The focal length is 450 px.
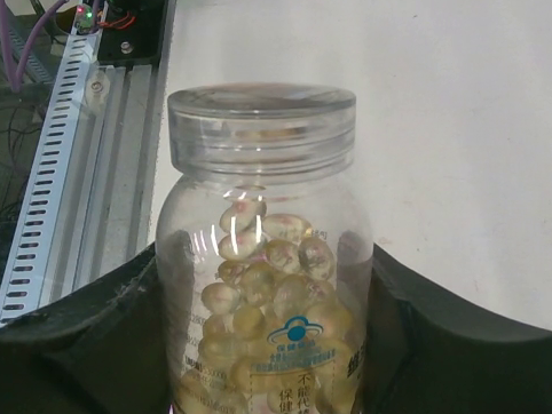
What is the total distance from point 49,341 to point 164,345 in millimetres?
55

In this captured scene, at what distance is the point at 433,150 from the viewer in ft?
1.33

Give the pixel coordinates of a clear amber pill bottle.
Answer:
[263,285]

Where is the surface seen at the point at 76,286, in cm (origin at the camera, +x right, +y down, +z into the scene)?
(-16.9, 6.7, 37.6)

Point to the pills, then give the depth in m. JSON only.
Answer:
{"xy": [246, 251], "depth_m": 0.087}

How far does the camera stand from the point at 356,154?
1.340 ft

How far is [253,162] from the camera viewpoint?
86mm

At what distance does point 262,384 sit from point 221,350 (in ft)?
0.04

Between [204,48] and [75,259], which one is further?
[204,48]

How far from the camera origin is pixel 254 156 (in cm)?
8.6

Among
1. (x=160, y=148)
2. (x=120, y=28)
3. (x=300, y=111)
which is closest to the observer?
(x=300, y=111)

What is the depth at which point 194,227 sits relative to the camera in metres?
0.09

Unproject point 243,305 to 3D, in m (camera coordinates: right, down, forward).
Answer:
(-0.006, 0.019, 0.087)

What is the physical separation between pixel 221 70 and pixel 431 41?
0.22 meters

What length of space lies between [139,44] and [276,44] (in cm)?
15.4

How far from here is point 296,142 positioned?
0.09 meters

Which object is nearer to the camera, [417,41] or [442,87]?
[442,87]

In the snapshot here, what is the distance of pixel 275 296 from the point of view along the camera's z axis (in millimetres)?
87

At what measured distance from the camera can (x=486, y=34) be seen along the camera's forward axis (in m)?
0.46
